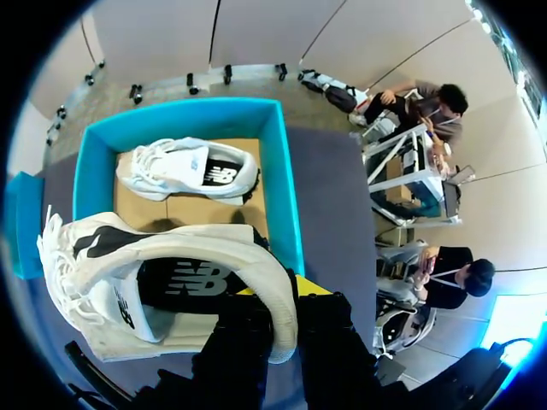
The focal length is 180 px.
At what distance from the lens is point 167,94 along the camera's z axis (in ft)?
3.33

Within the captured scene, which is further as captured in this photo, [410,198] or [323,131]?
[410,198]

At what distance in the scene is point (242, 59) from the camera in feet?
3.46

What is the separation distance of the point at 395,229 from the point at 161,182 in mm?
1919

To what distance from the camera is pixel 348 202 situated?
466mm

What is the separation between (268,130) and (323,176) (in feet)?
0.65

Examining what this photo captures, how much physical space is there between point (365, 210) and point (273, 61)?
1.55 m

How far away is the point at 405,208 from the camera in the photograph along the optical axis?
117.5 centimetres

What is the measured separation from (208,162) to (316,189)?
0.26 m

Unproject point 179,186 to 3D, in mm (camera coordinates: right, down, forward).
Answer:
(-156, -35, 232)

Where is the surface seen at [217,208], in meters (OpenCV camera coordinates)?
(-0.136, -0.003, 0.345)

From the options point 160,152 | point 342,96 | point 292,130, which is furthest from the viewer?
point 342,96

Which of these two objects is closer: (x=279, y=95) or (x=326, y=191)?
(x=326, y=191)

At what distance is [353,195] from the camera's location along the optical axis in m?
0.47

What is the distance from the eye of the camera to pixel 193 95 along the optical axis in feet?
3.58

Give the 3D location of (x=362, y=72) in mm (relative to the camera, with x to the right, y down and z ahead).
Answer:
(762, -1362, 1266)

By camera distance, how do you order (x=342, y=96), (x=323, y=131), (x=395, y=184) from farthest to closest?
(x=342, y=96) → (x=395, y=184) → (x=323, y=131)

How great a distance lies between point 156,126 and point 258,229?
292mm

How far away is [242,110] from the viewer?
0.27 m

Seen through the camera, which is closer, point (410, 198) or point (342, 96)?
point (410, 198)

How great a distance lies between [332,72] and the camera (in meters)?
1.35

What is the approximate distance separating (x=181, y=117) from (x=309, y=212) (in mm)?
339

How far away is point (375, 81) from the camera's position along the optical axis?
1349 mm
